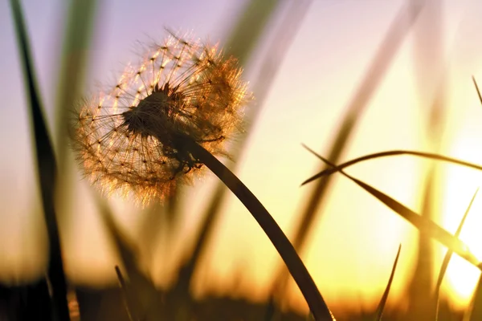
The blade of grass silhouette located at (414, 218) — depth, in centimeters?

23.6cm or so.

